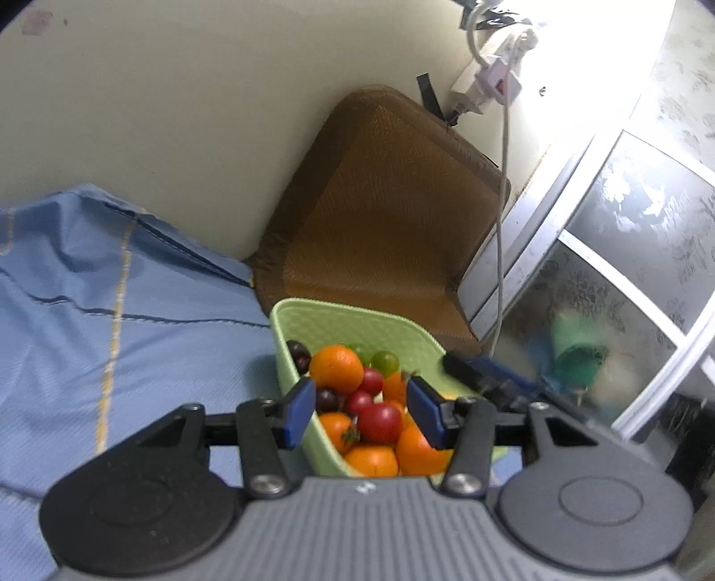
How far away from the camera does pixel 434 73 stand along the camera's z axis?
329 millimetres

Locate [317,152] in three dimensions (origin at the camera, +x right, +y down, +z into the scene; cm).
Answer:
(-5.1, -16.5, 32.5)

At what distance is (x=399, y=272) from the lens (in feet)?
1.63

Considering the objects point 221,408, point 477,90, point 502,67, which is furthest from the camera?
point 477,90

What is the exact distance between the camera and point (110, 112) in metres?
0.20

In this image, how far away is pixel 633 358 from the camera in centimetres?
41.5

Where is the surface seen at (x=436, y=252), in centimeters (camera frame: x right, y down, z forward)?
(11.2, -8.5, 51.3)

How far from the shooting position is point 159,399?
177mm

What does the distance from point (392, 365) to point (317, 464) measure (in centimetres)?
14.4

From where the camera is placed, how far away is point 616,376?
437 mm

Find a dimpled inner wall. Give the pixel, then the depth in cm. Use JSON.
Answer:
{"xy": [358, 323], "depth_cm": 31.0}

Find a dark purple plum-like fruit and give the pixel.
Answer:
(298, 353)

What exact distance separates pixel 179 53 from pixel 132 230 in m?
0.18

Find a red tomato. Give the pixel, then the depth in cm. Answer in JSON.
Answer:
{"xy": [379, 422], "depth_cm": 19.5}

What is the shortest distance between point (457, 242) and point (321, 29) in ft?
1.25

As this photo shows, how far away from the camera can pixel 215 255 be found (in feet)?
1.10

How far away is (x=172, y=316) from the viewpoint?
0.24m

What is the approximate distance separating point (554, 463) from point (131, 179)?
0.38 m

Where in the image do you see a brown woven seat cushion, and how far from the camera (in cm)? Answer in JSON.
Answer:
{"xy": [393, 201], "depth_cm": 40.5}

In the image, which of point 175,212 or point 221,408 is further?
point 175,212

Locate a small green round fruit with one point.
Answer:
[384, 360]

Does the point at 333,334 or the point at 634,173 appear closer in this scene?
the point at 333,334
